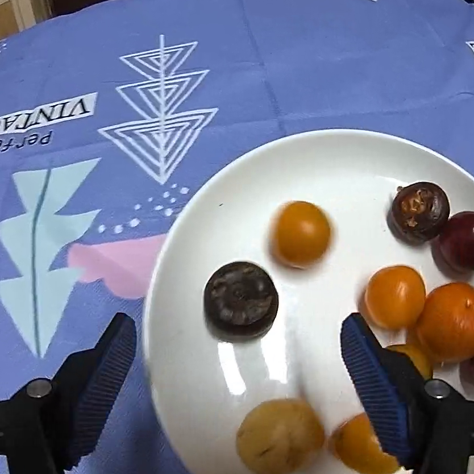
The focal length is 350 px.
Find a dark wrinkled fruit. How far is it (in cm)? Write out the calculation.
Position in the image: (240, 294)
Opposite edges: (240, 261), (240, 337)
Size in the image = 337 - 261 = 76 px
Real size ≈ 4.1 cm
Depth = focal length * real size / size in the image = 350 * 4.1 / 76 = 18.9 cm
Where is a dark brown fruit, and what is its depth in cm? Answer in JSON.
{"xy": [464, 240], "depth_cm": 18.4}
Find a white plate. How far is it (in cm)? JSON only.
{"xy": [206, 383], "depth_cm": 17.7}
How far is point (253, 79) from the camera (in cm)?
31.0
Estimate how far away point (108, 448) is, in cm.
16.9
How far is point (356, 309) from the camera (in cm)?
20.0
